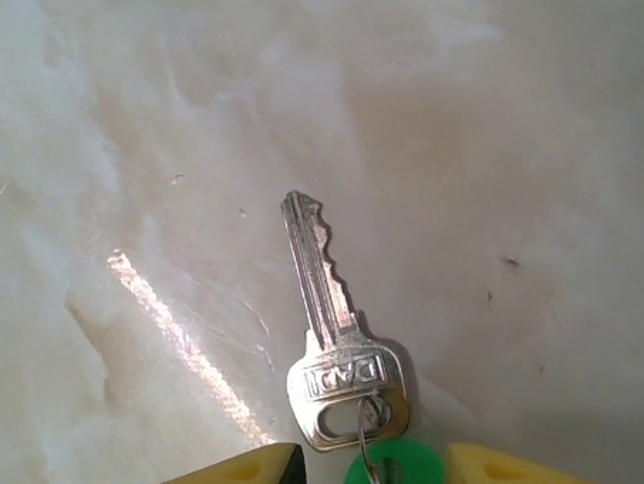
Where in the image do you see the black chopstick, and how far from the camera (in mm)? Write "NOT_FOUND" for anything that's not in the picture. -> NOT_FOUND
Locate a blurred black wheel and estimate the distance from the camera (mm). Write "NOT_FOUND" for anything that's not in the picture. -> NOT_FOUND
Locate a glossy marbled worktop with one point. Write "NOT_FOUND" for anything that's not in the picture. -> (597, 125)
